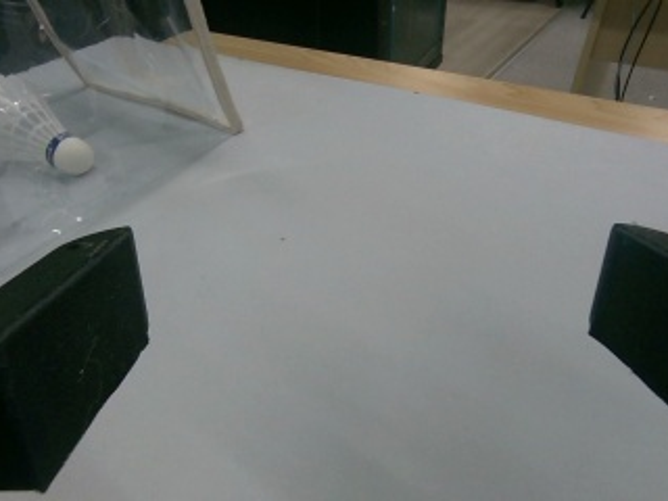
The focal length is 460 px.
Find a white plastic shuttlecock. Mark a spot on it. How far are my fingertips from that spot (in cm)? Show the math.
Where the fingertips would meet: at (371, 276), depth: about 11.2 cm
White plastic shuttlecock: at (5, 113), depth: about 37.1 cm
Forward = object depth - fingertip depth = 37.1 - 11.2 = 25.9 cm
Right of the fingertips: about -28.1 cm
Down from the fingertips: about -11.9 cm
Straight-line distance = sqrt(forward^2 + right^2 + down^2) = sqrt(25.9^2 + (-28.1)^2 + (-11.9)^2) = 40.0 cm
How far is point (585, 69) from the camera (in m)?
1.314
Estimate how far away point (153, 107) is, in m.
0.392
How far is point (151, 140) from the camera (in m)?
0.348
